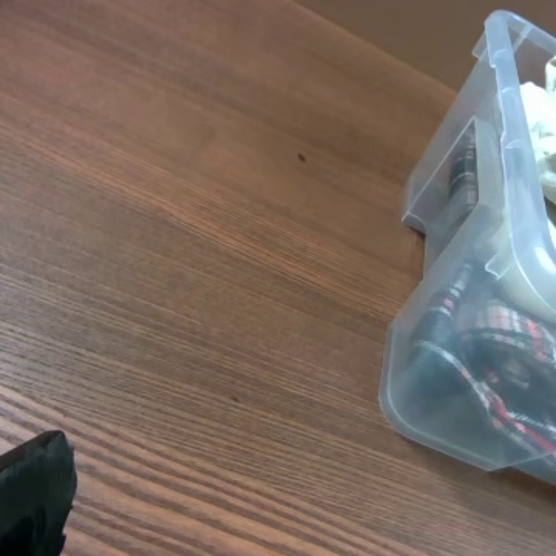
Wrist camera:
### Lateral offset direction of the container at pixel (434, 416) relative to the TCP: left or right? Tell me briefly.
It's right for the container.

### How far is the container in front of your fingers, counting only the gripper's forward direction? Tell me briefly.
The container: 126 millimeters.

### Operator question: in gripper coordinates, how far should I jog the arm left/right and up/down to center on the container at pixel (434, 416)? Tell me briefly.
Shift 58 millimeters right and 101 millimeters down.

